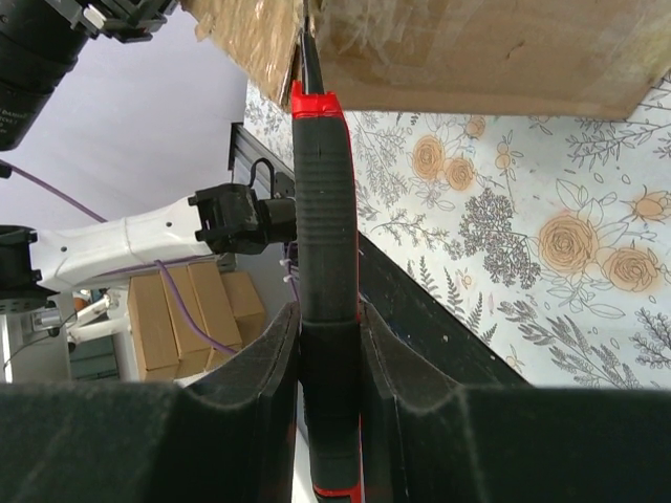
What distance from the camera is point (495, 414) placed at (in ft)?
0.111

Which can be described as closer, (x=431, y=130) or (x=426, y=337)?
(x=431, y=130)

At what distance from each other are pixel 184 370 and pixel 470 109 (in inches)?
25.91

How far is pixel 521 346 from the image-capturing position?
313 millimetres

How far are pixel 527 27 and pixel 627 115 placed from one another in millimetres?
123

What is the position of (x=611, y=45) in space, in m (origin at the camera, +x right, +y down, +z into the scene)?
(0.126, -0.096, 0.187)

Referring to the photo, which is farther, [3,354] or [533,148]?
[3,354]

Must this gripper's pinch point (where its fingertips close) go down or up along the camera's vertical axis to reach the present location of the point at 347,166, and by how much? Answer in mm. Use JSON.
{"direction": "up", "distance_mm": 43}

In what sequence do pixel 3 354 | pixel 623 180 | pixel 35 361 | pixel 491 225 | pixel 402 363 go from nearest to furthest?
1. pixel 402 363
2. pixel 623 180
3. pixel 491 225
4. pixel 3 354
5. pixel 35 361

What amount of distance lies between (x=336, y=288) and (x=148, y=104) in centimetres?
70.7

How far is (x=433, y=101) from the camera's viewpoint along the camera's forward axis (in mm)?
160

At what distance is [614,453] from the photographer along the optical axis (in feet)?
0.099

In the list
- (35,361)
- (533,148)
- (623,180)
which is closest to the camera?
(623,180)

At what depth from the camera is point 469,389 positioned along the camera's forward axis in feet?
0.130

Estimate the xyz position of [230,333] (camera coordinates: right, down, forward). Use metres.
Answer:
(-0.182, 0.134, 0.709)

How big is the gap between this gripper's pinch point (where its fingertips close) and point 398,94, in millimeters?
82

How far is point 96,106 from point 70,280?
0.322 metres

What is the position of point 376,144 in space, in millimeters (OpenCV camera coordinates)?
(43, -118, 435)

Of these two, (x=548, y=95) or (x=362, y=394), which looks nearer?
(x=362, y=394)

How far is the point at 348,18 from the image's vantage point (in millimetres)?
121

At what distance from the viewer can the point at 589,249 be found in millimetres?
263

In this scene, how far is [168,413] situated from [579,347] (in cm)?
30.3

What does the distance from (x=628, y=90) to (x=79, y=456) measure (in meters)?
0.276

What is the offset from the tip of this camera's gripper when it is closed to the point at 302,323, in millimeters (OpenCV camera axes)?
(-8, 0, -33)

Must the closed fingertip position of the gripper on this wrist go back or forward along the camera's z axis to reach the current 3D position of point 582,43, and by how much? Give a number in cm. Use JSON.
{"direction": "forward", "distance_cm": 2.8}

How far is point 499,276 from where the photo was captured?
0.324m

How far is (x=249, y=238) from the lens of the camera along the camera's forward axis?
510 millimetres
